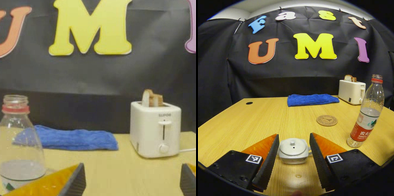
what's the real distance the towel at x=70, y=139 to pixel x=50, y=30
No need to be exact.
It's about 523 mm.
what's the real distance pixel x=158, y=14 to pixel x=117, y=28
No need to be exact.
It's about 183 mm.
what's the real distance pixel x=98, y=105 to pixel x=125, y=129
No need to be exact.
It's about 159 mm.
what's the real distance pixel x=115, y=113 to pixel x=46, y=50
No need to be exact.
It's about 424 mm.
